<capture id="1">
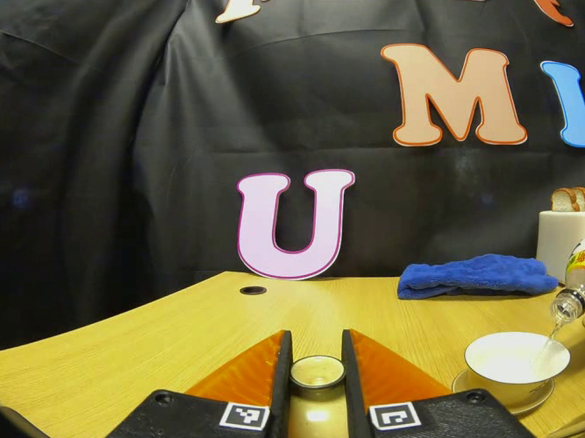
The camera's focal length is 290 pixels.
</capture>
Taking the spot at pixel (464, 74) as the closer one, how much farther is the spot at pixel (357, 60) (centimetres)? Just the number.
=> 9.8
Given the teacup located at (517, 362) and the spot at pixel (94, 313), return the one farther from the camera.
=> spot at pixel (94, 313)
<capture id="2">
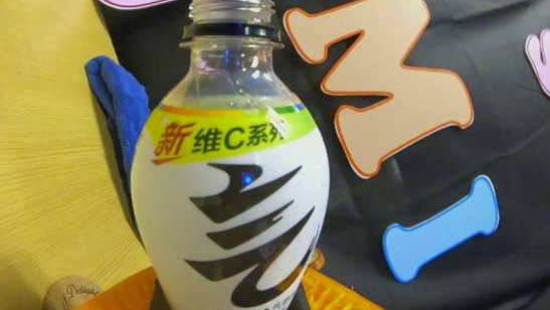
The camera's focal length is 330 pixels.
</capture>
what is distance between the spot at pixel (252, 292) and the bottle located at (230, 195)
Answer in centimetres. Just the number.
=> 3.9
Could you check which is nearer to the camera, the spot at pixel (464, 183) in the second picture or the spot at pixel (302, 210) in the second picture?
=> spot at pixel (302, 210) in the second picture
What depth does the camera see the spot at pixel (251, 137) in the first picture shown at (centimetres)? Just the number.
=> 78.1
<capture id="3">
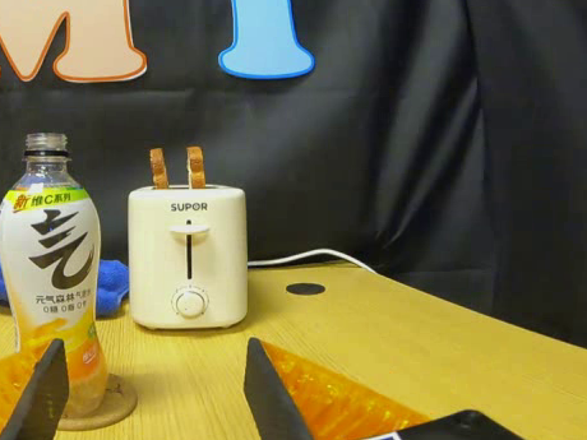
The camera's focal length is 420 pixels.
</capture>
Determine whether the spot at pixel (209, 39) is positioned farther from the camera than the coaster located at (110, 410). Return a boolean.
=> True
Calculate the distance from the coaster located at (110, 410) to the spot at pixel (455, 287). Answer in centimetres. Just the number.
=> 76.6
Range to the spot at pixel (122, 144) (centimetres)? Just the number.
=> 63.5
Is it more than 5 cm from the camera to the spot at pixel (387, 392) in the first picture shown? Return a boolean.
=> True
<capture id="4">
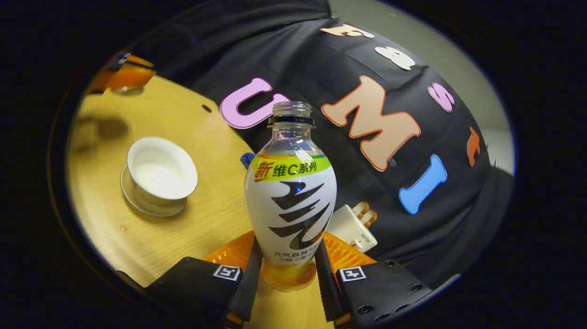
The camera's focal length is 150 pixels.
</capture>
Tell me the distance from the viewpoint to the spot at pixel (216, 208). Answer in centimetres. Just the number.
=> 25.0
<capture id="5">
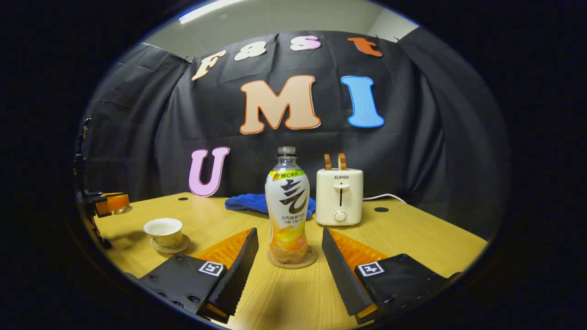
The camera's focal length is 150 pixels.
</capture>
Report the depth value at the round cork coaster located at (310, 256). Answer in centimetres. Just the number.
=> 23.8
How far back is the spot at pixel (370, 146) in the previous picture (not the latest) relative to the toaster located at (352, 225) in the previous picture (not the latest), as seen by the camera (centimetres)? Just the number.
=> 21.3
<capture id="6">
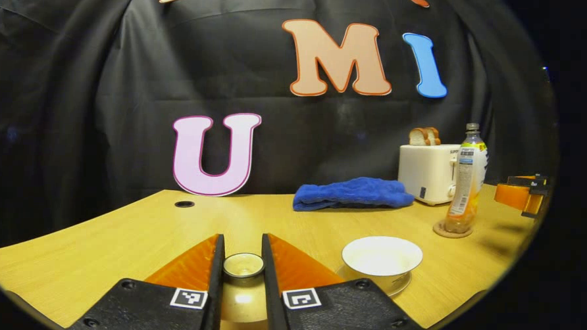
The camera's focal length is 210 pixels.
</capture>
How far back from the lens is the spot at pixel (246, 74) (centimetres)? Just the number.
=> 65.7
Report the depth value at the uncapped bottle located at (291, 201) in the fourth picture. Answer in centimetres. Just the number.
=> 7.5
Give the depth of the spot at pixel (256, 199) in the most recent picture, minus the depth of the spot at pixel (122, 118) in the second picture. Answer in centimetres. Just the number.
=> 20.8
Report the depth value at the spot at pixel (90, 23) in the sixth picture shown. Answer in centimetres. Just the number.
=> 33.6
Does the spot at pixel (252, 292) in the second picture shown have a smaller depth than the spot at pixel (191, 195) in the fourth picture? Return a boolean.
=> True
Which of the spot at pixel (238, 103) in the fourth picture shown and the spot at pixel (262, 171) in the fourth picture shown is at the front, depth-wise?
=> spot at pixel (262, 171) in the fourth picture shown
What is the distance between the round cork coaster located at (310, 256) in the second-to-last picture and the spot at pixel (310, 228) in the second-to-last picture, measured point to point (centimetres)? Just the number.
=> 15.1
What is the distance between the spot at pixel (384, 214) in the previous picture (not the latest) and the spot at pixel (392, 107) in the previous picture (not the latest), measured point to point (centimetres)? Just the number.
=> 55.6
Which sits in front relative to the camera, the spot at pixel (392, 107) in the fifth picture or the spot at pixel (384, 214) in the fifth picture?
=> spot at pixel (384, 214) in the fifth picture
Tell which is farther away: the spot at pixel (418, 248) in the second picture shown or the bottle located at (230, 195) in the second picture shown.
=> spot at pixel (418, 248) in the second picture shown
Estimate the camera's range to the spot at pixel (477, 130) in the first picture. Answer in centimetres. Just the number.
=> 55.8
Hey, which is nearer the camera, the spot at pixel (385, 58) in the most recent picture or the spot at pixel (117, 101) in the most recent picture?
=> spot at pixel (117, 101) in the most recent picture
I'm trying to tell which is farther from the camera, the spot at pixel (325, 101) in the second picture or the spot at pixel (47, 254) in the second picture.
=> spot at pixel (325, 101) in the second picture
